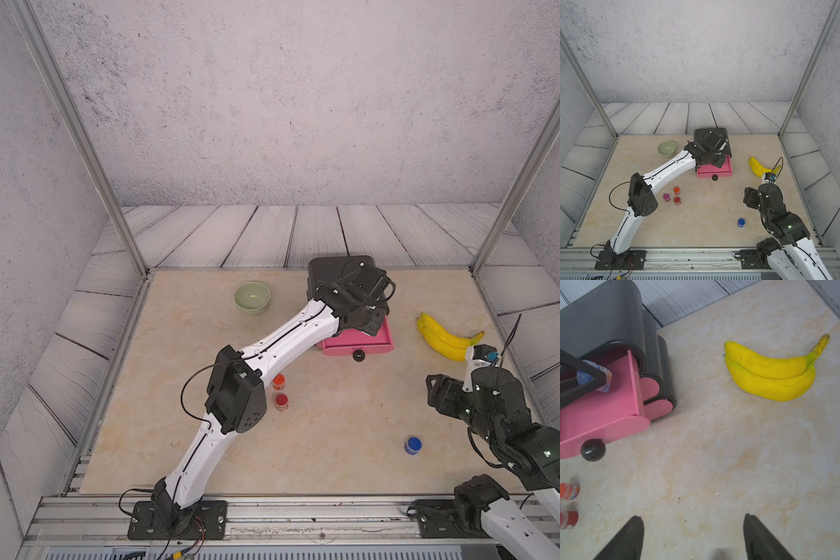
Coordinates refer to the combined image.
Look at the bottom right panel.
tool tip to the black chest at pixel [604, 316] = 11 inches
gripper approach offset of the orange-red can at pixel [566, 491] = 7 inches
